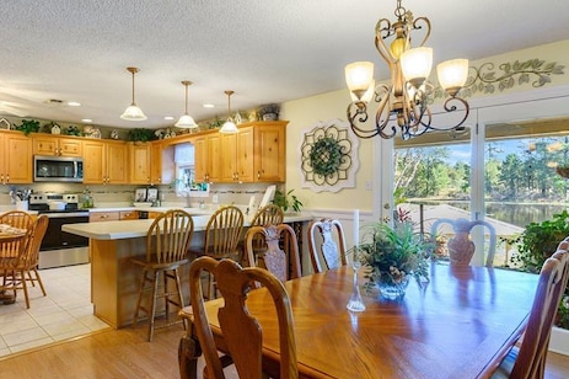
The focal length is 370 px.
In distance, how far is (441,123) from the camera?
3588mm

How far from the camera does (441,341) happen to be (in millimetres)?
1359

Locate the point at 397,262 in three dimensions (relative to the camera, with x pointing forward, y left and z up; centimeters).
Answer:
(177, -51, -34)

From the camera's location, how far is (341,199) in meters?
4.35

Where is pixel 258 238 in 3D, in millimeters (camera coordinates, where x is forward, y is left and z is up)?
(3685, 275, -485)

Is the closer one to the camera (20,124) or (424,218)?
(424,218)

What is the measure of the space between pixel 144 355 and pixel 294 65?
2.73m

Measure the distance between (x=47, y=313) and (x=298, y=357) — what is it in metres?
3.27

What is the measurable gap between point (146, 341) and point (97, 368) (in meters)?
0.49

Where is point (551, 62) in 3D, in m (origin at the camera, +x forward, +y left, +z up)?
(3.07, -2.05, 0.99)

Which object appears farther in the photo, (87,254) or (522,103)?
(87,254)

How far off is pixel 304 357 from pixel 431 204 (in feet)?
9.59

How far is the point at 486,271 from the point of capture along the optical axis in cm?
254

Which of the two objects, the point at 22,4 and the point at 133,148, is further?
the point at 133,148

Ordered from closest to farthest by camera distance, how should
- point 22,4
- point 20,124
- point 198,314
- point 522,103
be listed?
point 198,314 < point 22,4 < point 522,103 < point 20,124

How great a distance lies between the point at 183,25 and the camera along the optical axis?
8.15ft

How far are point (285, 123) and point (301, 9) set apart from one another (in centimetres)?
256

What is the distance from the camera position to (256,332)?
1038 millimetres

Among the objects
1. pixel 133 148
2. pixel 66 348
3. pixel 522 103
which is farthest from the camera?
pixel 133 148

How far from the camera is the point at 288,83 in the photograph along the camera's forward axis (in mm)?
3983

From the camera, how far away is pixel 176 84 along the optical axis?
12.8ft

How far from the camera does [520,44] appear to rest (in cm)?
307

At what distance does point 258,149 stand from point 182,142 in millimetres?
1975
